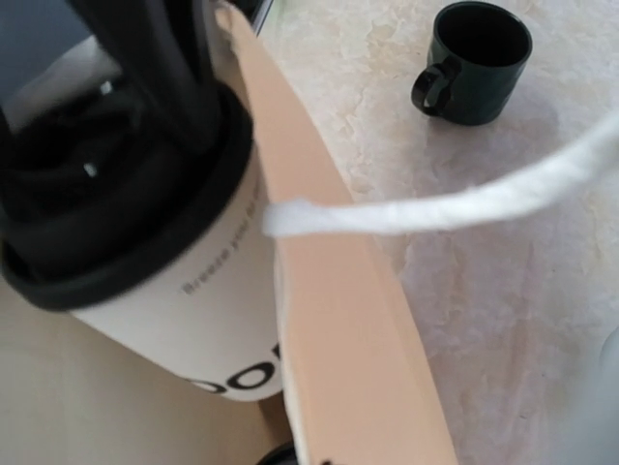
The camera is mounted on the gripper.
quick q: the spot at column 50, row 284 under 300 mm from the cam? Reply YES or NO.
YES
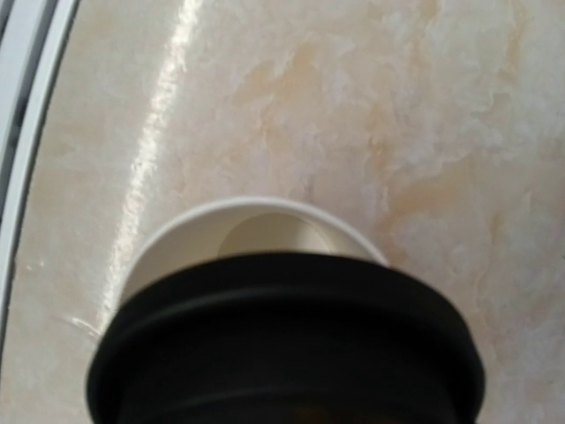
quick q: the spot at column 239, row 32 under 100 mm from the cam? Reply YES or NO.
NO
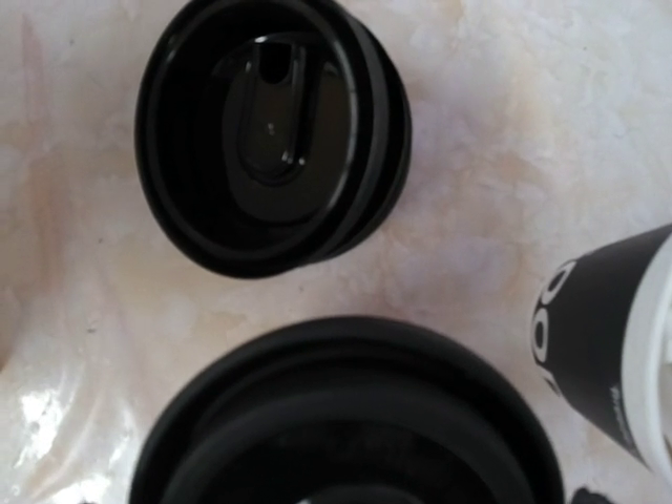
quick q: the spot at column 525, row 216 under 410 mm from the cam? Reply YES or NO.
YES
